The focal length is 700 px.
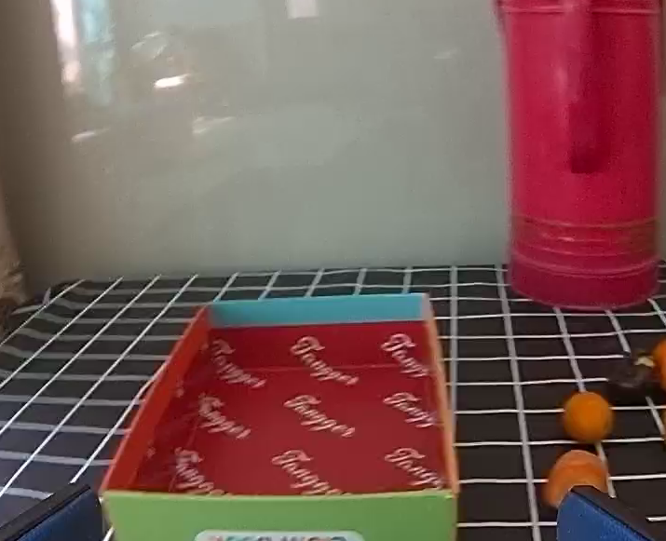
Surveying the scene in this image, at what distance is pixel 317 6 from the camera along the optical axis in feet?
2.237

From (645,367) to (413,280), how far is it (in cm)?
29.0

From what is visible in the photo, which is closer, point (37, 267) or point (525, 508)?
point (525, 508)

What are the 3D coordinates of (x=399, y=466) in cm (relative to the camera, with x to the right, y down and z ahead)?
(3.9, 11.5, 39.6)

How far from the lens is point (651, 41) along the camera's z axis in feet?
1.713

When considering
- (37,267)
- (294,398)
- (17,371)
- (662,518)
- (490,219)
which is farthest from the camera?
(37,267)

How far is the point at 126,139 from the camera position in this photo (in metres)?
0.754

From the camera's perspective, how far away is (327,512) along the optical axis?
289 mm

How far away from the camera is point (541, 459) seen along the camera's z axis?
393 millimetres

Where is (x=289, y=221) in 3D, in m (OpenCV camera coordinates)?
(-0.047, -0.054, 0.755)

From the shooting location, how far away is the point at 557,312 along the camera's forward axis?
58.8 cm

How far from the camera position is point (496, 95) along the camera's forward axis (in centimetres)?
68.3

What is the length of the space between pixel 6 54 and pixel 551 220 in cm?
63.8

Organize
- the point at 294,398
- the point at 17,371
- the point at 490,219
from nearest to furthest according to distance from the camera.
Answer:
the point at 294,398 < the point at 17,371 < the point at 490,219

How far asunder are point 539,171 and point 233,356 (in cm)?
30.0

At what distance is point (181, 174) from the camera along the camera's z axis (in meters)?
0.757

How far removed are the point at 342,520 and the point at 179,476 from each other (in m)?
0.149

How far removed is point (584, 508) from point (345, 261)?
2.115 ft

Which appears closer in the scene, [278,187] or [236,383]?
[236,383]

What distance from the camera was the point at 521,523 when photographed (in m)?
0.340

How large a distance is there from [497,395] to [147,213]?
0.473m

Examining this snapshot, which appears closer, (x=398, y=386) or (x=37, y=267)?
(x=398, y=386)

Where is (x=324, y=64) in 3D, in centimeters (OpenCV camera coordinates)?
(-0.8, -21.3, 70.0)
